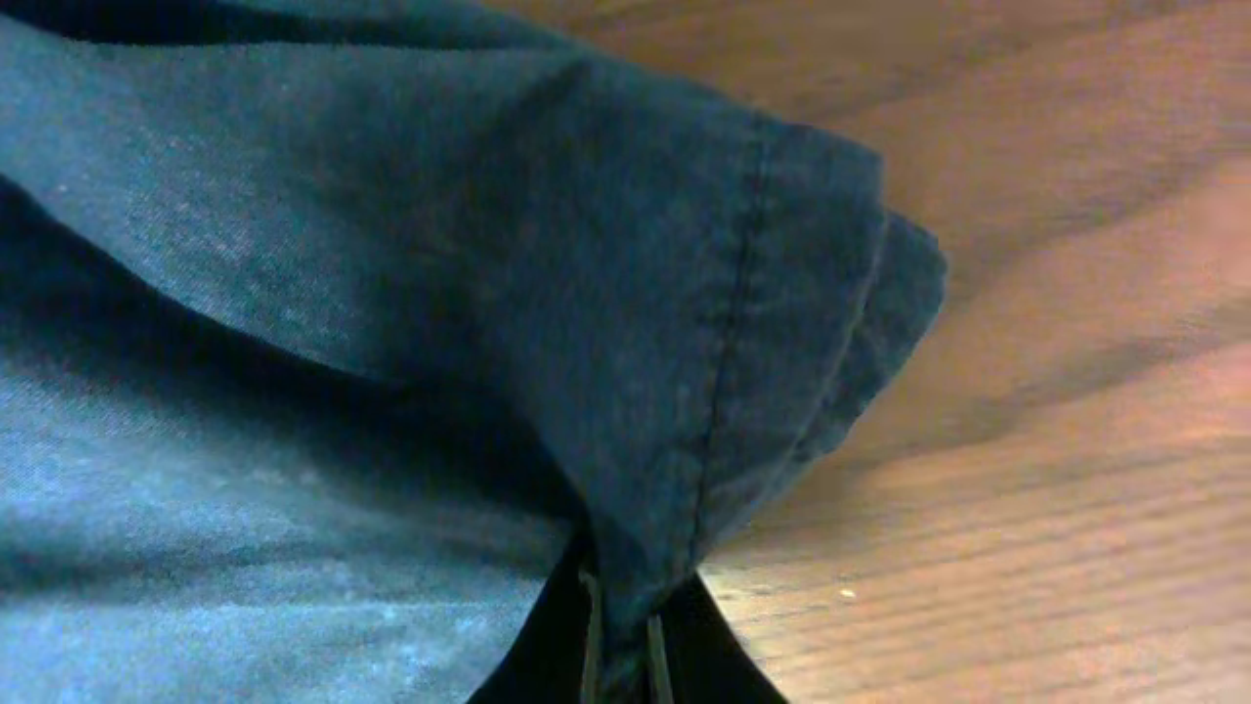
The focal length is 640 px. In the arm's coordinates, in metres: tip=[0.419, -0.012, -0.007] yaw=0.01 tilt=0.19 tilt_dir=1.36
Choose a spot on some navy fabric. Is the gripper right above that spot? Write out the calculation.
Navy fabric: at (384, 223)
Going straight down, the gripper lands at: (617, 570)
Error right in the image ≈ -0.030 m
Error up in the image ≈ 0.052 m
Image right, in the arm's axes = (cos(yaw), sin(yaw)) = (cos(0.01), sin(0.01)) = (1.000, 0.010)
Image up, in the arm's axes = (-sin(yaw), cos(yaw)) = (-0.010, 1.000)
Move = error right * image right + error up * image up = -0.030 * (1.000, 0.010) + 0.052 * (-0.010, 1.000) = (-0.031, 0.052) m
Target = tip + move = (0.419, -0.012) + (-0.031, 0.052) = (0.388, 0.040) m
Distance to move = sqrt((-0.031)^2 + 0.052^2) = 0.061 m
Lined up (within 0.02 m)? 0.061 >= 0.02, so no
